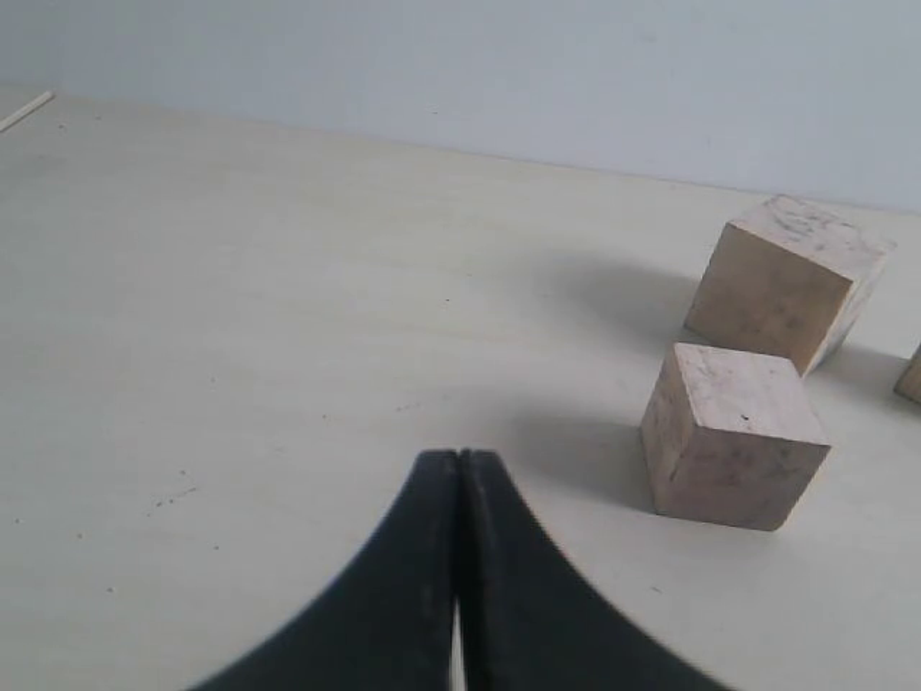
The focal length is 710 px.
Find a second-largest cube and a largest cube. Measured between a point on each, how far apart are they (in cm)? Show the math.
Second-largest cube: at (731, 435), depth ≈ 30.0 cm
Largest cube: at (789, 281), depth ≈ 40.6 cm
Difference across the image ≈ 10.1 cm
Depth difference = 40.6 - 30.0 = 10.6 cm
Total distance = √(difference across the image² + depth difference²) = √(10.1² + 10.6²) = 14.6 cm
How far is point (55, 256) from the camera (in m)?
0.461
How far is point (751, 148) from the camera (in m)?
0.647
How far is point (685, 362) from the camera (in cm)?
33.1
